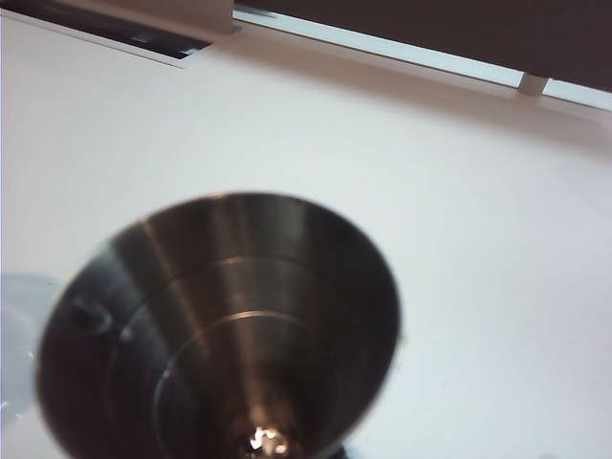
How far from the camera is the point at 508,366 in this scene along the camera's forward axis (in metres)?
0.20

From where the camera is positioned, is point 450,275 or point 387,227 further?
point 387,227

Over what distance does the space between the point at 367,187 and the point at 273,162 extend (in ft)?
0.23

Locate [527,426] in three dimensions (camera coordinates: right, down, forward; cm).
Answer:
(8.7, 8.0, 17.7)

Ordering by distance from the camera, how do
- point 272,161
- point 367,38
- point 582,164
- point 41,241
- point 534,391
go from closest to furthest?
point 534,391 → point 41,241 → point 272,161 → point 582,164 → point 367,38

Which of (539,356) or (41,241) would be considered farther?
(41,241)

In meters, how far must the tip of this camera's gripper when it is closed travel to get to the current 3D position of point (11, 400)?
0.13

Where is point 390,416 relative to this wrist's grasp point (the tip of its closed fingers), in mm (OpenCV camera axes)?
(41, 38, 79)

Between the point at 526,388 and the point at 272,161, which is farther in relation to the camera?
the point at 272,161

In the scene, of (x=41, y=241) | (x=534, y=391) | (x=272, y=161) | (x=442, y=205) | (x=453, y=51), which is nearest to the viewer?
(x=534, y=391)

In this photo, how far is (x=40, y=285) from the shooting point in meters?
0.21

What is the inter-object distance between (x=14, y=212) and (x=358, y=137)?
235 millimetres

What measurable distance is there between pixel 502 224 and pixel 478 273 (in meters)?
0.05

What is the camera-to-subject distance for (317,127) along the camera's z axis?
0.35 meters

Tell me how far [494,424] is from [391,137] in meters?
0.23

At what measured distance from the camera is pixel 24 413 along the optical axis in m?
0.16

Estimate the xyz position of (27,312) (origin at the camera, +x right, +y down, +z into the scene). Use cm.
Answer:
(-12.8, 3.8, 19.7)

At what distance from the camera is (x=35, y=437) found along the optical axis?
15.7 centimetres

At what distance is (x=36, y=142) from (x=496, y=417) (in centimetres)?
32.0

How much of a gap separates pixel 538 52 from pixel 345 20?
0.627 ft

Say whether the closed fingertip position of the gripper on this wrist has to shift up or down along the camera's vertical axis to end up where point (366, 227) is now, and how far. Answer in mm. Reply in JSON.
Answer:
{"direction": "up", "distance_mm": 38}

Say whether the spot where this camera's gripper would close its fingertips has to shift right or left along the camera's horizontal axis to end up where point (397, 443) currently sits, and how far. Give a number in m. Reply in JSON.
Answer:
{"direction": "right", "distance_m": 0.042}

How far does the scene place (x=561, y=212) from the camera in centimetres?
29.1

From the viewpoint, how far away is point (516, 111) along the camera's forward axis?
15.96 inches

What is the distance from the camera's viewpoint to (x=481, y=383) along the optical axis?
0.621 ft

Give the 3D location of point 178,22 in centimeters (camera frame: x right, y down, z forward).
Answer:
(-15.1, -23.4, 49.7)

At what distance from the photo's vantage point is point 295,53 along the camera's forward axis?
46.6 cm
